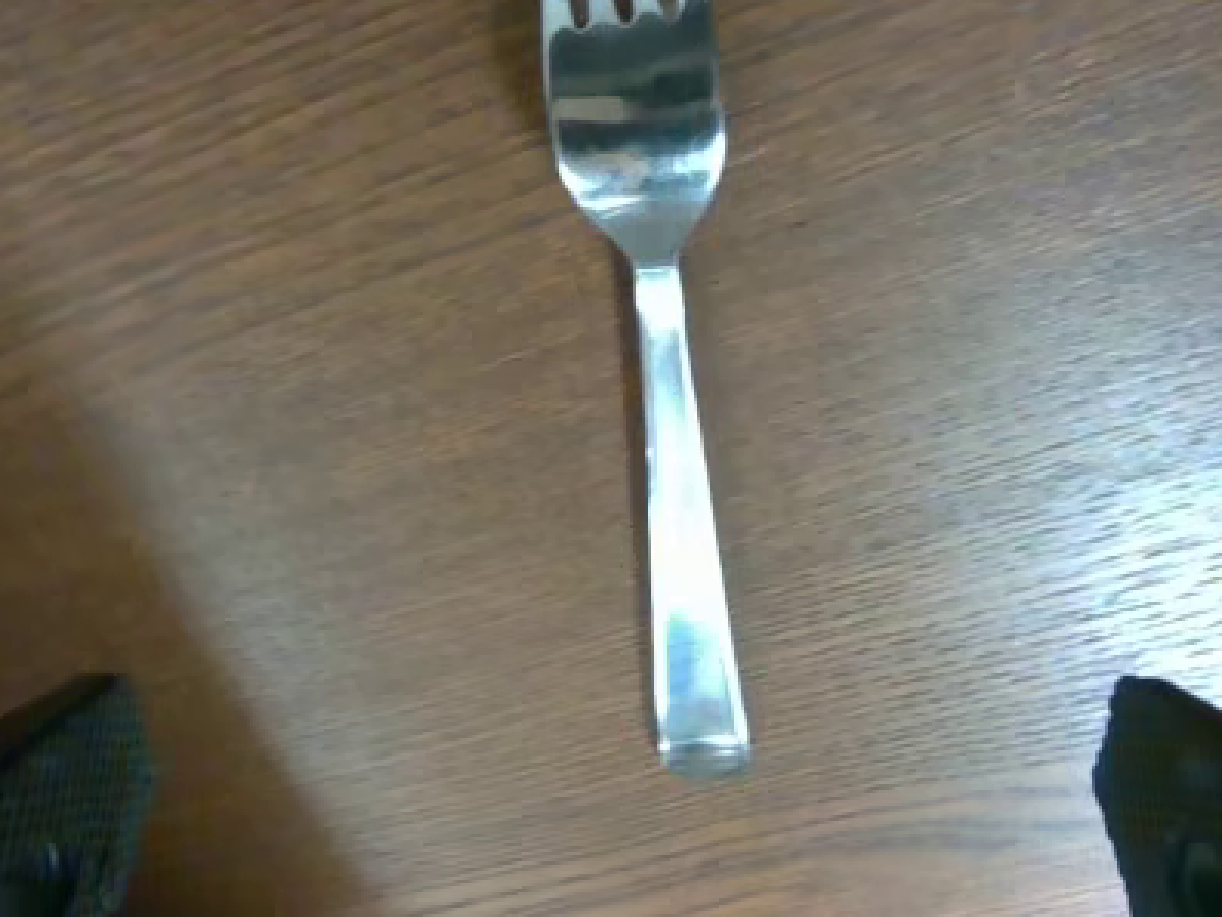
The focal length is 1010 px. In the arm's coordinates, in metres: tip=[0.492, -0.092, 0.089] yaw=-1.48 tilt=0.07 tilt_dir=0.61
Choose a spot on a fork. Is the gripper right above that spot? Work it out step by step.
Fork: pixel (631, 66)
Going straight down, the gripper lands at: (631, 362)
Offset right in the picture: about 0.000 m
Offset up in the picture: about 0.053 m
Picture right, in the arm's axes = (cos(yaw), sin(yaw)) = (cos(-1.48), sin(-1.48)) = (0.091, -0.996)
Picture up, in the arm's axes = (-sin(yaw), cos(yaw)) = (0.996, 0.091)
Move = offset right * picture right + offset up * picture up = 0.000 * (0.091, -0.996) + 0.053 * (0.996, 0.091) = (0.053, 0.005) m
Target = tip + move = (0.492, -0.092) + (0.053, 0.005) = (0.545, -0.087) m
Distance to move = sqrt(0.053^2 + 0.005^2) = 0.053 m
Lined up (within 0.02 m)? 0.053 >= 0.02, so no
